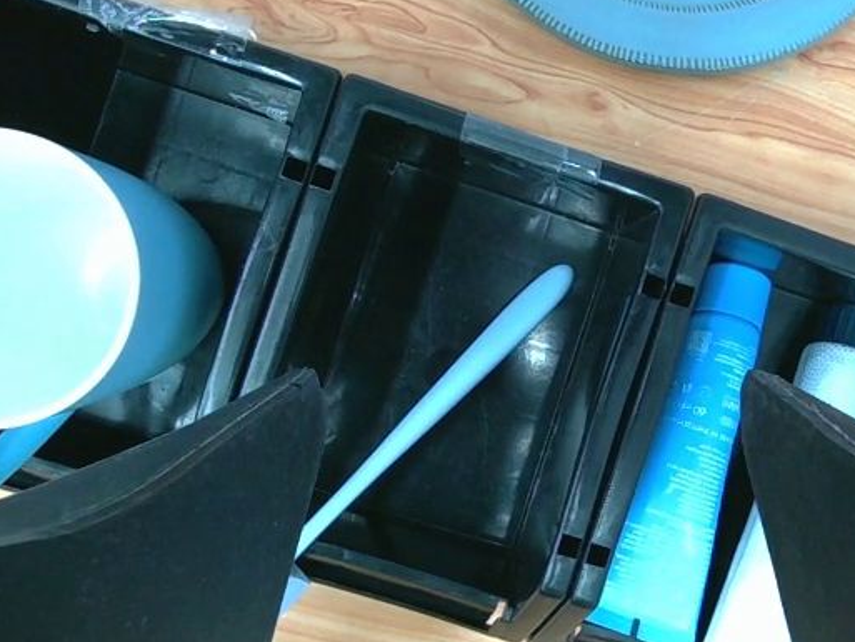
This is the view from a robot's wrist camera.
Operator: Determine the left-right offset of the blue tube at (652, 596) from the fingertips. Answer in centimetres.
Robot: 5.0 cm right.
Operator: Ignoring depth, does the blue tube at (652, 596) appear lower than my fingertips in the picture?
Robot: Yes.
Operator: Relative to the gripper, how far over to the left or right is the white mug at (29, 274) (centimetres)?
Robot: 13.7 cm left.
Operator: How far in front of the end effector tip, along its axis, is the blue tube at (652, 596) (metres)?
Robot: ~0.006 m.
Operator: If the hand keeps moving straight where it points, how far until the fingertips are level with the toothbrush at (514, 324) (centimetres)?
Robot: ~9.6 cm.
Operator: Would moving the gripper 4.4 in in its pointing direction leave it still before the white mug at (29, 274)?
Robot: No.
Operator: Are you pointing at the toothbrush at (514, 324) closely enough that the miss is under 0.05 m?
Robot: No.
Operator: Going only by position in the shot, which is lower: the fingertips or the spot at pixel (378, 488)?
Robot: The spot at pixel (378, 488).
